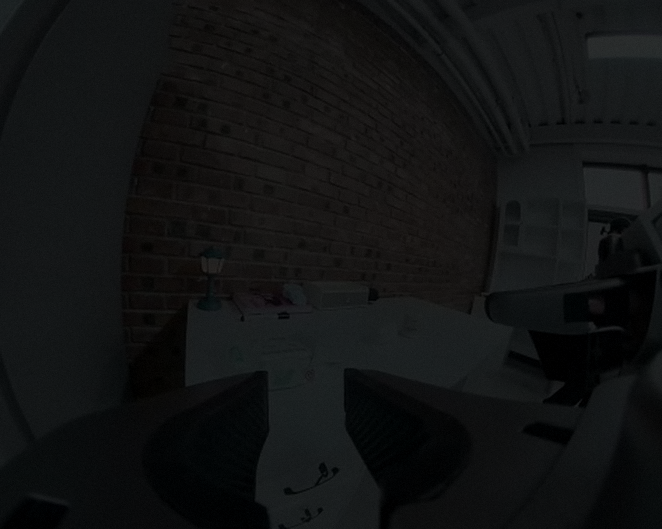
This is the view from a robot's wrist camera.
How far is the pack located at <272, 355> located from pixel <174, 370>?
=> approximately 0.569 m
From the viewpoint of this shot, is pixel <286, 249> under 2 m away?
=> yes
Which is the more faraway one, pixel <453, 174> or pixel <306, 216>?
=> pixel <453, 174>
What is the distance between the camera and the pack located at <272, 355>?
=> approximately 0.319 m
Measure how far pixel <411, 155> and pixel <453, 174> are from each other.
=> approximately 0.635 m
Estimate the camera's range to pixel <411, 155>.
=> approximately 1.181 m
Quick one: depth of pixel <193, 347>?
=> approximately 0.344 m
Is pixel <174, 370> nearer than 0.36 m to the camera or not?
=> no
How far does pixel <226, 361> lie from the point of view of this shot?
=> approximately 0.299 m
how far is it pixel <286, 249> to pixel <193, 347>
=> approximately 0.504 m
